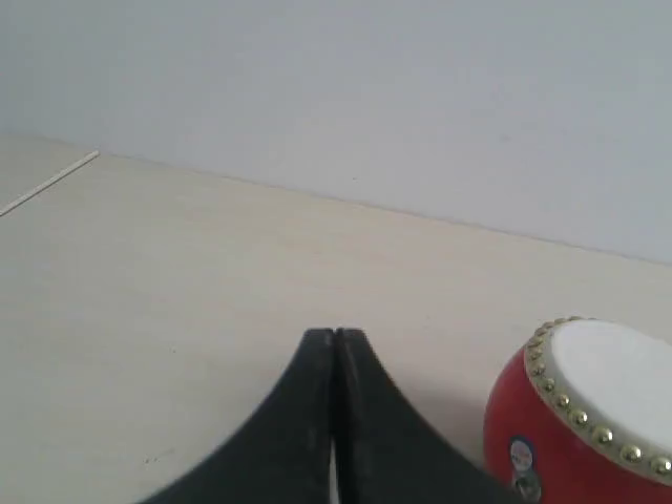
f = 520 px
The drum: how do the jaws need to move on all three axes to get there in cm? The move that takes the tool tip to the drum, in its own frame, is 12.2 cm right, 11.5 cm down and 11.1 cm forward.
